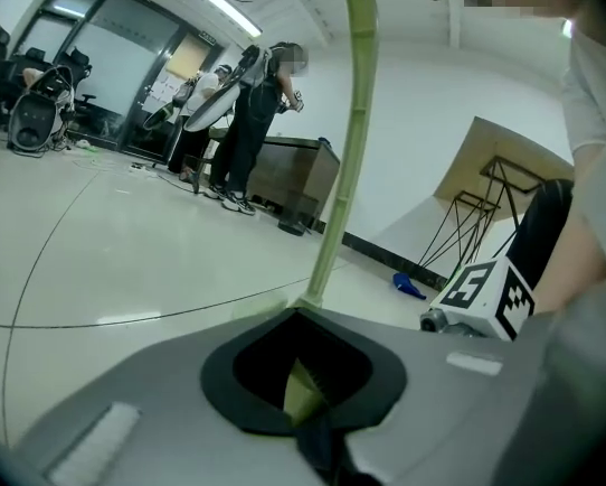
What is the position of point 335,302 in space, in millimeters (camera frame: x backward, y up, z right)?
(-425, -154, 85)

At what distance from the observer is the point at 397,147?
1.32 meters

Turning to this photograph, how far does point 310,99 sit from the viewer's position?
1.77m

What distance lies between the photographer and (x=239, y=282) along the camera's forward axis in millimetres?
339

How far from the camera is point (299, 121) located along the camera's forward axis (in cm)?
185.9

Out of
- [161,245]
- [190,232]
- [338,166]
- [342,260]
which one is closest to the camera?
[161,245]

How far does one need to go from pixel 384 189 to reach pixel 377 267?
716 mm

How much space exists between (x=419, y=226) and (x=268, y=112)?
1.47 meters

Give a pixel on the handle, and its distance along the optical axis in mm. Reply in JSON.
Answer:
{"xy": [349, 157], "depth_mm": 110}

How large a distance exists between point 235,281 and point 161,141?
3346 mm

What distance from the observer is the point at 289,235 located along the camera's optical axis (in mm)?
982

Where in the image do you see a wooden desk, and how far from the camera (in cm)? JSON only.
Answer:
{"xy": [296, 174], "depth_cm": 131.8}

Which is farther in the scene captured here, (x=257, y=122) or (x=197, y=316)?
(x=257, y=122)

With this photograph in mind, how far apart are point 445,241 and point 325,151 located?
3.971 feet

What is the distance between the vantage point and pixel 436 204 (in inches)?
46.34

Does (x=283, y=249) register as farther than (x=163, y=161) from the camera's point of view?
No

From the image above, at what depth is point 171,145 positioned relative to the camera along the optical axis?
2.17 metres

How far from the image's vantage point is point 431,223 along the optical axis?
3.952 ft

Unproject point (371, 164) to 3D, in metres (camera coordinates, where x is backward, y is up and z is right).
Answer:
(-1.445, 0.735, 0.661)
